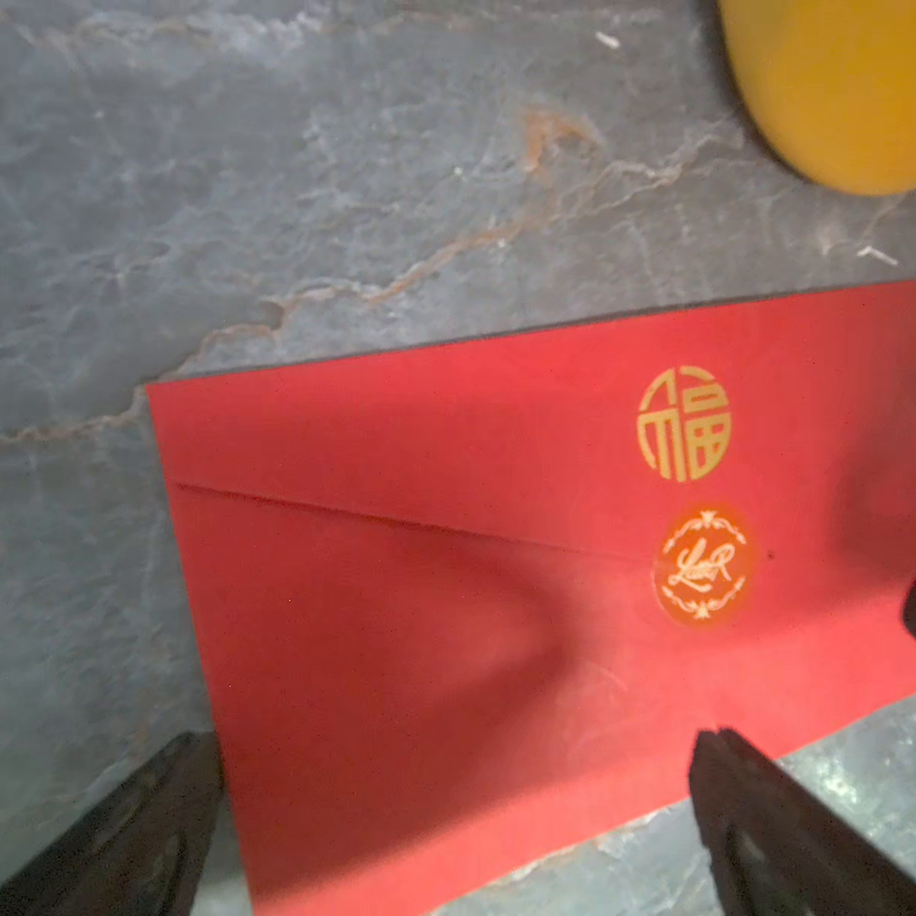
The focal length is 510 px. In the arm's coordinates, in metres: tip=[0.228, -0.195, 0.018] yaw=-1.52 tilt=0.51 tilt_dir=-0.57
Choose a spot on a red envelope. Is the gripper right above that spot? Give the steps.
Red envelope: pixel (541, 551)
Going straight down, the gripper lands at: (434, 718)
Gap right in the picture: about 0.025 m
Gap up in the picture: about 0.031 m
Picture right, in the arm's axes = (cos(yaw), sin(yaw)) = (cos(-1.52), sin(-1.52)) = (0.051, -0.999)
Picture up, in the arm's axes = (-sin(yaw), cos(yaw)) = (0.999, 0.051)
Move = gap right * picture right + gap up * picture up = 0.025 * (0.051, -0.999) + 0.031 * (0.999, 0.051) = (0.032, -0.023) m
Target = tip + move = (0.228, -0.195) + (0.032, -0.023) = (0.260, -0.218) m
Distance to move = sqrt(0.032^2 + (-0.023)^2) = 0.039 m
Lined up (within 0.02 m)? 0.039 >= 0.02, so no
